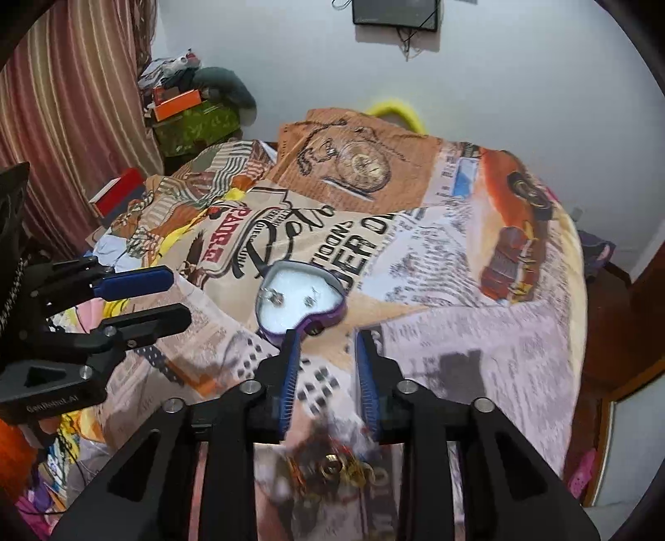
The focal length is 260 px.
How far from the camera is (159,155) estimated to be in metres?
1.38

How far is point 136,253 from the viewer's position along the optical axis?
62.7 cm

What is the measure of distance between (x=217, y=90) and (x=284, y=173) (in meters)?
1.20

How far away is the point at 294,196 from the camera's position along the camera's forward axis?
21.25 inches

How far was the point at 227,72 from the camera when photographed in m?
1.10

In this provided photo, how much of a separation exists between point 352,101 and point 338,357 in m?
1.40

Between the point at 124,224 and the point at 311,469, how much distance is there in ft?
3.12

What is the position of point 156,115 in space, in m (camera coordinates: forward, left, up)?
(1.022, 0.957, 0.914)

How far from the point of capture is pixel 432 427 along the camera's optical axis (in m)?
0.06

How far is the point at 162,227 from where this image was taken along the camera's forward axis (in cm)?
67.0

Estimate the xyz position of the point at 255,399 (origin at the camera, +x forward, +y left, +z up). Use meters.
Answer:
(0.073, 0.022, -0.040)

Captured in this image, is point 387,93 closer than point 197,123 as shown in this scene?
Yes

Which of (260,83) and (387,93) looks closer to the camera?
(387,93)

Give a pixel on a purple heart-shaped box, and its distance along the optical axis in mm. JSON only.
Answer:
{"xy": [301, 298], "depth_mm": 291}

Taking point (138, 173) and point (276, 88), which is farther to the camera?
point (276, 88)

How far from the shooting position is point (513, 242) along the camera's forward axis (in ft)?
1.29

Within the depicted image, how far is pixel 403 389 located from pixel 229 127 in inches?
72.45

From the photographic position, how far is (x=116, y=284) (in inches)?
4.93
